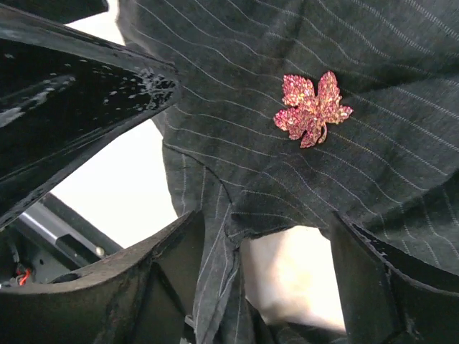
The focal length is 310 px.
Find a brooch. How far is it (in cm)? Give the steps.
Location: (318, 110)
Edges: (282, 129), (335, 78)
Apparent size = sqrt((335 - 282)**2 + (129 - 78)**2) = 74 px
Real size ~ 4.2 cm
Depth = focal length * real size / apparent size = 310 * 4.2 / 74 = 17.6 cm
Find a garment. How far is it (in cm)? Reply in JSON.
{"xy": [442, 168], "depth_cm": 14.3}
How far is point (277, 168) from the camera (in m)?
0.193
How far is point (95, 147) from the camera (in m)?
0.104
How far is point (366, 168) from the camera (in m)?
0.165
